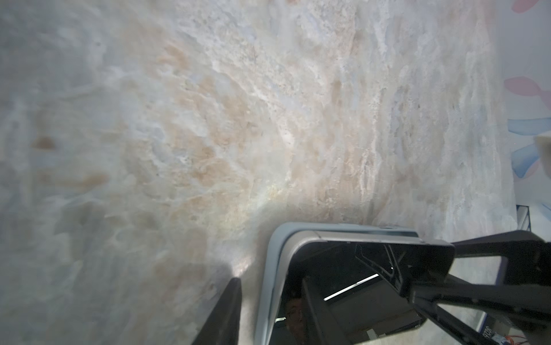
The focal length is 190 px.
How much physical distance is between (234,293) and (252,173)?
0.172ft

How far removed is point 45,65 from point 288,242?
0.112 m

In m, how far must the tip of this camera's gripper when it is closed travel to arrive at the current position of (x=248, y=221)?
0.032

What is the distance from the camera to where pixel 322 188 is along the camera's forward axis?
0.417ft

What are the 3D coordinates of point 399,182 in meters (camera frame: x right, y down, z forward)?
(0.114, 0.004, 0.171)

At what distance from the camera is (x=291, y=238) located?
0.096 metres

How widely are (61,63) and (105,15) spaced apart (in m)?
0.023

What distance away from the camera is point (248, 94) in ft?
0.332

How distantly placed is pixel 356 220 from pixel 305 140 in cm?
7.1

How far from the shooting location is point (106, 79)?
74mm

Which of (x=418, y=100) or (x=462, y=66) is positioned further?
(x=462, y=66)

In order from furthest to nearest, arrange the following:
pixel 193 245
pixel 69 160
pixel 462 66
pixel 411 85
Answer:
pixel 462 66 → pixel 411 85 → pixel 193 245 → pixel 69 160

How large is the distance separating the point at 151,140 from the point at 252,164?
46 mm

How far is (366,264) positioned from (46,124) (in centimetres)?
15.5

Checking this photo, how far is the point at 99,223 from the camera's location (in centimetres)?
7.3

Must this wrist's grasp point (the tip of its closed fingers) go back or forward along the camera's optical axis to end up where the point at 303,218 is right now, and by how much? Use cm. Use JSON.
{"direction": "forward", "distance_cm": 2.6}

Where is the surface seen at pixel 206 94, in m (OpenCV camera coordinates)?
(-0.030, -0.036, 0.091)

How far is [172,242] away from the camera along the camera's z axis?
0.085 m

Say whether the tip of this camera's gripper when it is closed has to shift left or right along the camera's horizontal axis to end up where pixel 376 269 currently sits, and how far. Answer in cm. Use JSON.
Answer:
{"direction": "right", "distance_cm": 6.6}

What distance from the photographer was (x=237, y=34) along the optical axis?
0.098 meters

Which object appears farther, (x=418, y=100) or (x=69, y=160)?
(x=418, y=100)

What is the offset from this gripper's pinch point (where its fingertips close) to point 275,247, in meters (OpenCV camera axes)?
(0.003, -0.017, 0.006)

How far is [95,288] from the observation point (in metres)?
0.073

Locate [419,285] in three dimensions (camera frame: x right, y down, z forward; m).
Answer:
(0.100, 0.068, 0.128)

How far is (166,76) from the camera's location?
0.272 ft

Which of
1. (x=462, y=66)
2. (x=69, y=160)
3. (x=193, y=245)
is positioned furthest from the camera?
(x=462, y=66)

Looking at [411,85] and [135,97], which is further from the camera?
[411,85]
